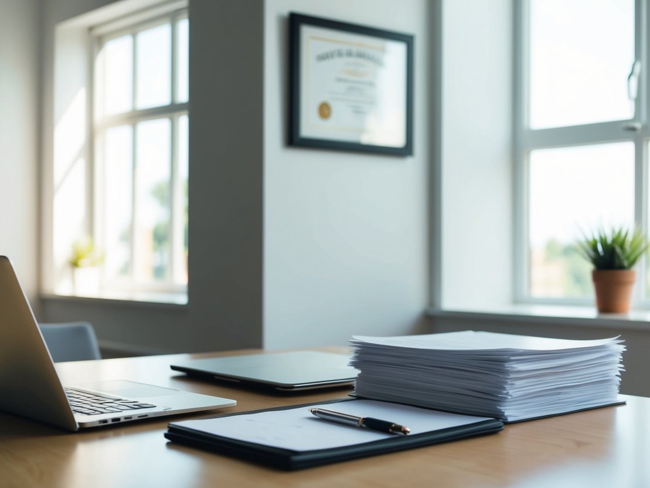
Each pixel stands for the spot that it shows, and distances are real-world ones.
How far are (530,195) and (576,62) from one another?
599 mm

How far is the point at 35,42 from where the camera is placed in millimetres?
4364

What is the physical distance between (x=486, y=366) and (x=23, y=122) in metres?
3.93

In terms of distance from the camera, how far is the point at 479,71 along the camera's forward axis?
345 cm

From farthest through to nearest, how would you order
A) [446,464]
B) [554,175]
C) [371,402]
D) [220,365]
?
[554,175] > [220,365] > [371,402] > [446,464]

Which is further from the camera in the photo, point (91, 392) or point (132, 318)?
point (132, 318)

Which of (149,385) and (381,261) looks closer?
(149,385)

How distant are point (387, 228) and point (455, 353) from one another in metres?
2.28

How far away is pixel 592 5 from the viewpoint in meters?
3.31

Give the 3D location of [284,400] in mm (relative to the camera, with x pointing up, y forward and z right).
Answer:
(-215, 1086, -55)

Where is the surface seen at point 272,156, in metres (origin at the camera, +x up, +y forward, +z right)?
(0.32, 2.86, -0.19)

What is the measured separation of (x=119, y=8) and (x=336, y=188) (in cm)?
178

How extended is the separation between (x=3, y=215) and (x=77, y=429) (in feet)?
11.9

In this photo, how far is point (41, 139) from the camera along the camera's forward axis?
435 centimetres

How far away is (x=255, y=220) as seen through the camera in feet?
9.39

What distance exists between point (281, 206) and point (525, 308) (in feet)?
3.74

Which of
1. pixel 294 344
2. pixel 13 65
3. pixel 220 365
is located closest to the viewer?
pixel 220 365

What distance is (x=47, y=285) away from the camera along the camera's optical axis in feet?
14.1

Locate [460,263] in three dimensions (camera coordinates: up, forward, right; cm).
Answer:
(-8, 337, 58)

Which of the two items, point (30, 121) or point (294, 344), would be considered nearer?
point (294, 344)

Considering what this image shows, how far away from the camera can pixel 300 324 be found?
2.94 m

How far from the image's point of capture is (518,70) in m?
3.57

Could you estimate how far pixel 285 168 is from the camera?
9.49ft
